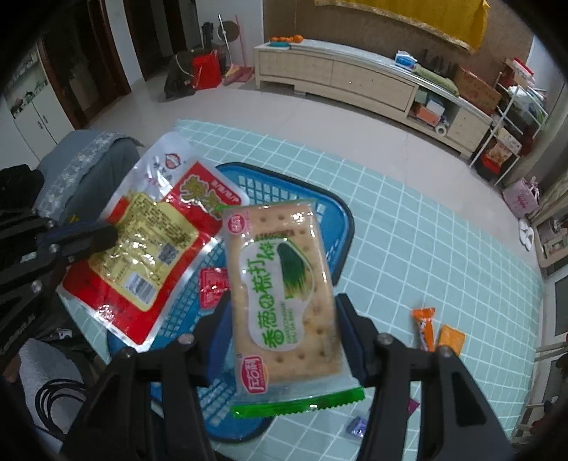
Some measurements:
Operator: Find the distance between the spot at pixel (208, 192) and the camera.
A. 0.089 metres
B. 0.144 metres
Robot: B
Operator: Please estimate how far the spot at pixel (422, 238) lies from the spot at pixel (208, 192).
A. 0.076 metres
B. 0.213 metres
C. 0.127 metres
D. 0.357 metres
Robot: D
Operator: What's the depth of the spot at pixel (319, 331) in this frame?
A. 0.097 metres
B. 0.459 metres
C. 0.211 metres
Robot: A
